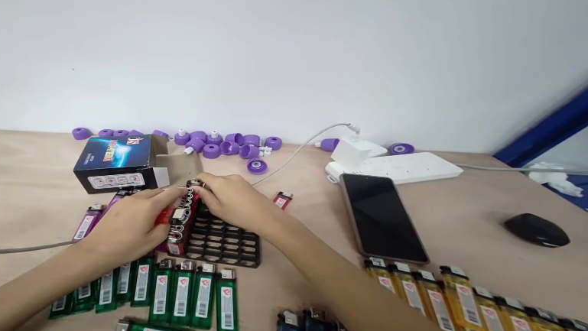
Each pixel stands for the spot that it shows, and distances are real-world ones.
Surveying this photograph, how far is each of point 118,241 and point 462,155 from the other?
75.5cm

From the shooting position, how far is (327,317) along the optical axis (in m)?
0.301

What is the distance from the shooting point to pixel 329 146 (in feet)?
1.938

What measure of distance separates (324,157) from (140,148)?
1.282 ft

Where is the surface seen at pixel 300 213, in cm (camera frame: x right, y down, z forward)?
(0.6, 10.3, 42.9)

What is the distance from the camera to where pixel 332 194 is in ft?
1.605

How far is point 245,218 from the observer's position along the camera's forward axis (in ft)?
0.938

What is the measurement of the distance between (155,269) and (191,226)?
0.087 metres

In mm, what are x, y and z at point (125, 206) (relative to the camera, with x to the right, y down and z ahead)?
(-173, 62, 216)

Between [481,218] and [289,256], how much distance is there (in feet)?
1.224

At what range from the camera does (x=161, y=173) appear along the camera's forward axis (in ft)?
1.141

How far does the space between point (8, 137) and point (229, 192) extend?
62.1 cm

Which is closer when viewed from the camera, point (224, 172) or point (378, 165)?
point (224, 172)

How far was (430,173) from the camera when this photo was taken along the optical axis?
575 millimetres

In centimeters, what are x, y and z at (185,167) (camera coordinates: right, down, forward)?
(-20.7, 0.9, 44.3)

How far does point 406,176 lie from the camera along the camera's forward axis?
0.548 m

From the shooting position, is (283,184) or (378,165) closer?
(283,184)

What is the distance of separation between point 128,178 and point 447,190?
0.564m

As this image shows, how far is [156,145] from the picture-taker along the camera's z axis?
1.402 feet

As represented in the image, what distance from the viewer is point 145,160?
326mm
